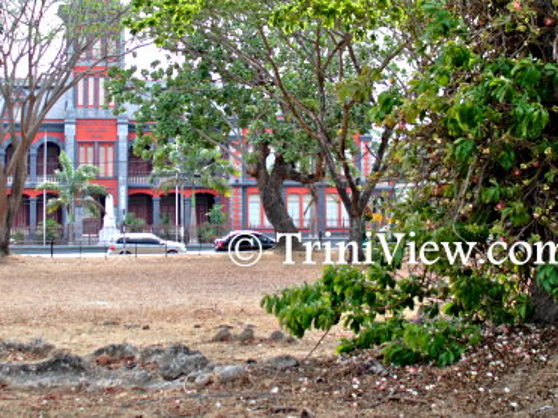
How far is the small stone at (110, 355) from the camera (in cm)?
728.5
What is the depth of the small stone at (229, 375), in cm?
564.1
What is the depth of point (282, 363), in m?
6.051
